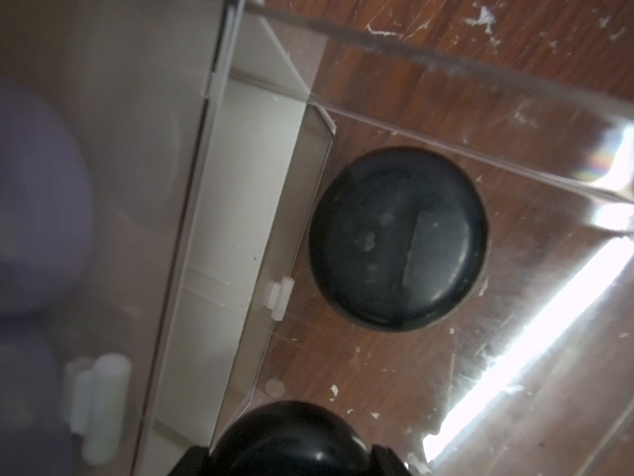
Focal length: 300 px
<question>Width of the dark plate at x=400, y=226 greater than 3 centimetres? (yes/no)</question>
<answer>Yes</answer>
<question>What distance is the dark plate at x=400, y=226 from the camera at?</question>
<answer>About 0.080 metres from the camera.</answer>
